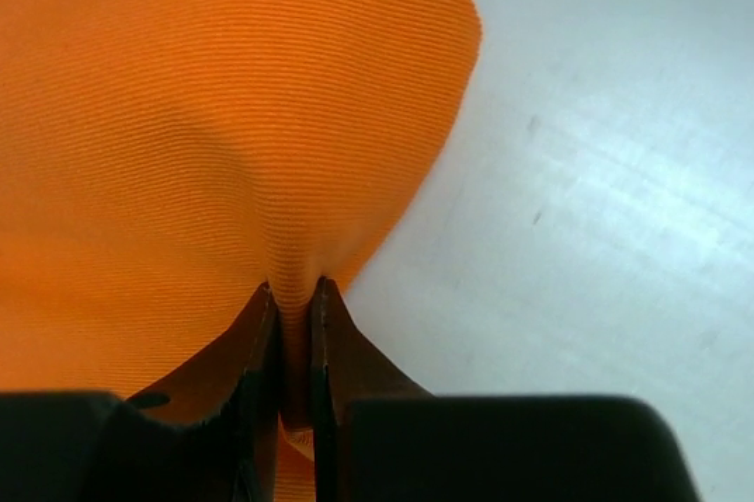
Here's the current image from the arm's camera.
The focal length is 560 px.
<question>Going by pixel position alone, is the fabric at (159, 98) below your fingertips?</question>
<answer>No.</answer>
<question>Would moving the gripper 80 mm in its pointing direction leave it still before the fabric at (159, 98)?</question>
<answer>No.</answer>
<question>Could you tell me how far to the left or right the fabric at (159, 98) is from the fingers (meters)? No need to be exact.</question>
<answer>It's 0.04 m left.</answer>
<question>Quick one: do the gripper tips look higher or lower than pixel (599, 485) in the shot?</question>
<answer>In the shot, the gripper tips appear higher than pixel (599, 485).</answer>
